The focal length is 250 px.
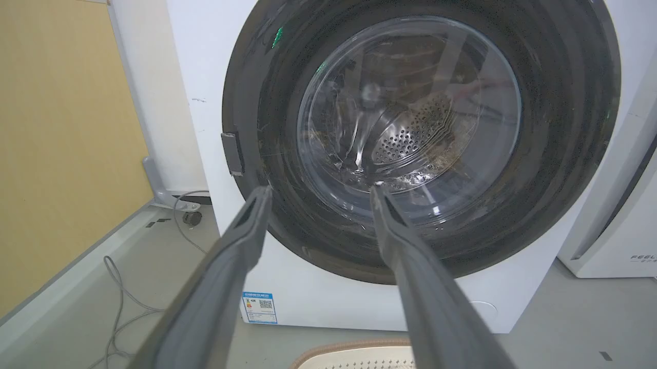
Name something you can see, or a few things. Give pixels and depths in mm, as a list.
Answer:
- yellow wall (51,154): 626 mm
- washing machine door (564,154): 303 mm

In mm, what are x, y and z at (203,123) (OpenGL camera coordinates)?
(-174, 79, -359)

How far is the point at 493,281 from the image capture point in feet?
1.52

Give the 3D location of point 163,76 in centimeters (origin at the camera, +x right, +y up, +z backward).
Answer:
(-55.2, 35.3, -84.5)

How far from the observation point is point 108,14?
74.0 centimetres

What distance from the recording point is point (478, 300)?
486 mm

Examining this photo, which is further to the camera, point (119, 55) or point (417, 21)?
point (119, 55)

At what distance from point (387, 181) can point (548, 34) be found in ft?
0.90

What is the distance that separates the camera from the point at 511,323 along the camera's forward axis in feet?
1.71

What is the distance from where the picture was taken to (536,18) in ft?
0.82

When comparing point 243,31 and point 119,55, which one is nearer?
point 243,31

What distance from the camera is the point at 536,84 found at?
0.29 metres

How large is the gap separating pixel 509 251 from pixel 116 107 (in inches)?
44.00

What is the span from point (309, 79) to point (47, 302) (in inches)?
36.98

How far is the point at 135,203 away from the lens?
2.997 feet

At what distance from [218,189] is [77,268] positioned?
2.331ft

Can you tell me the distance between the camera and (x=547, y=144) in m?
0.31
